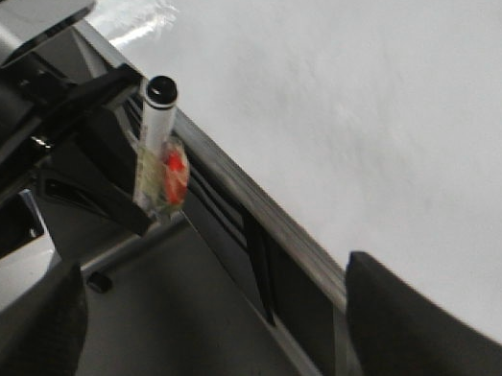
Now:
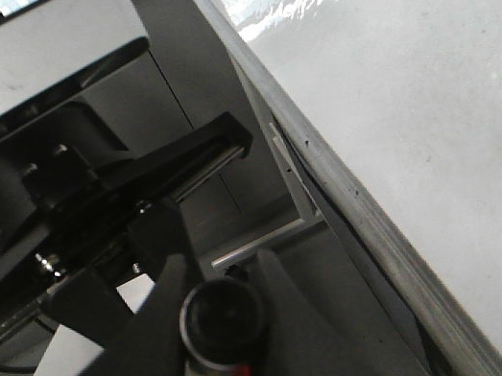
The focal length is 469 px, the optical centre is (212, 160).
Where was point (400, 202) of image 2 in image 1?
[232, 142]
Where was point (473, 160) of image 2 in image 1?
[268, 108]
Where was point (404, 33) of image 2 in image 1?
[227, 37]
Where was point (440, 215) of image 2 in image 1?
[253, 144]
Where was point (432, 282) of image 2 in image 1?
[251, 183]
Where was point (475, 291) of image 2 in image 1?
[273, 181]
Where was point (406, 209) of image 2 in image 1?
[235, 145]
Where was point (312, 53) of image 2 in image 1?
[169, 53]
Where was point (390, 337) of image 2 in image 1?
on the gripper
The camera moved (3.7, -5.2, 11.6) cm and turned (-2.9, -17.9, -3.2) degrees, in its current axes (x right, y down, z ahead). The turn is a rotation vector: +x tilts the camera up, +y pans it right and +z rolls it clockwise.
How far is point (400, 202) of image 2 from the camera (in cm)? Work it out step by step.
Match in image 1: (232, 142)
Lens distortion: small
Corrected for the turn = (232, 142) rotated by (2.9, 17.9, 3.2) degrees = (388, 122)
Shift in y = 122 - 202 = -80 px
Pixels from centre = 122 - 160 = -38 px
Depth = (focal length × move down - pixels from centre × move ahead) / shift = (469 × (-5.2) - (-38) × 11.6) / (-80) = (-2438.8 - (-440.8)) / (-80) = -1998 / (-80) = 25.0 cm
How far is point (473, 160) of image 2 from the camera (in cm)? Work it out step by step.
Match in image 1: (268, 108)
Lens distortion: small
Corrected for the turn = (268, 108) rotated by (2.9, 17.9, 3.2) degrees = (433, 85)
Shift in y = 85 - 160 = -75 px
Pixels from centre = 85 - 160 = -75 px
Depth = (focal length × move down - pixels from centre × move ahead) / shift = (469 × (-5.2) - (-75) × 11.6) / (-75) = (-2438.8 - (-870)) / (-75) = -1568.8 / (-75) = 20.9 cm
